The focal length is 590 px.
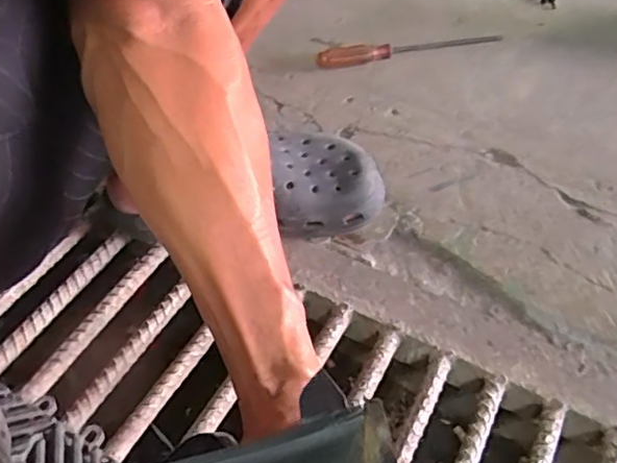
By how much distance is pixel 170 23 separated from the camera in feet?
1.02

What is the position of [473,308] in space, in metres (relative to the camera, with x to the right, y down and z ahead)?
(0.146, 0.068, 0.529)

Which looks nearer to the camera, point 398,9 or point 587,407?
point 587,407

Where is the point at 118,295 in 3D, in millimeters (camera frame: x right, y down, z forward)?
(-174, 59, 546)

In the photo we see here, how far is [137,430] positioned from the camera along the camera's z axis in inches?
18.38

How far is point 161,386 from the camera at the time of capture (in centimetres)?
48.7

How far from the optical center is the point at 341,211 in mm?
546

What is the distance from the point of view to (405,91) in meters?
0.68

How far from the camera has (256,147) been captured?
0.33 m

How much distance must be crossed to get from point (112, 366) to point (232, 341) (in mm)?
227

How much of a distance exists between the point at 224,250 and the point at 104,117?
9.9 cm

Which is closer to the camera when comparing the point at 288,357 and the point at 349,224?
the point at 288,357

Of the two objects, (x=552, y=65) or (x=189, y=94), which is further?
(x=552, y=65)

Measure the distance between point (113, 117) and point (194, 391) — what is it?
0.36 metres

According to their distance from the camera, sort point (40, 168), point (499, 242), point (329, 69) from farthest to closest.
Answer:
point (329, 69) → point (499, 242) → point (40, 168)

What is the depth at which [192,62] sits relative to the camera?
1.022 ft

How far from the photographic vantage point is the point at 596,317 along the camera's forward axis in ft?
1.67

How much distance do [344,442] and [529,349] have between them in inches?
15.79

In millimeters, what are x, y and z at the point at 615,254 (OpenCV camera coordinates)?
(278, 21, 539)

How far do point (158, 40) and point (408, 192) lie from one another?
33.9 centimetres

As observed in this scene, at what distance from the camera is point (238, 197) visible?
0.32 meters

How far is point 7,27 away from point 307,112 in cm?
40.6

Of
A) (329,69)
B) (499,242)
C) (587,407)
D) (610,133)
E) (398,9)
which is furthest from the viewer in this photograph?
(398,9)
